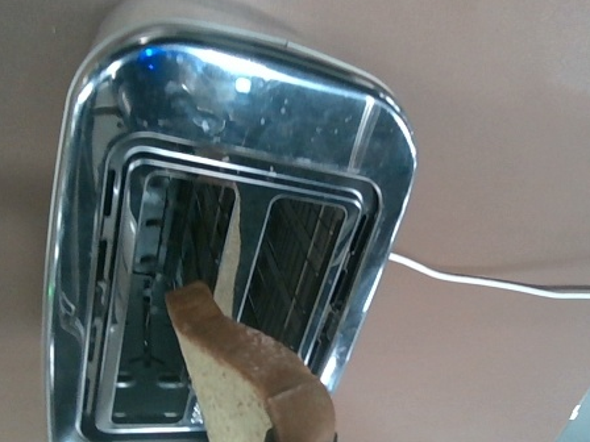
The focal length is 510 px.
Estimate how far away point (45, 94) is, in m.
0.331
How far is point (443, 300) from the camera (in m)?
0.544
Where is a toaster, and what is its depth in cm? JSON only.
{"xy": [233, 158], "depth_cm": 20.5}
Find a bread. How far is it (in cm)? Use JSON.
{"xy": [253, 386], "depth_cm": 15.4}
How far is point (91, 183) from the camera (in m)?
0.197
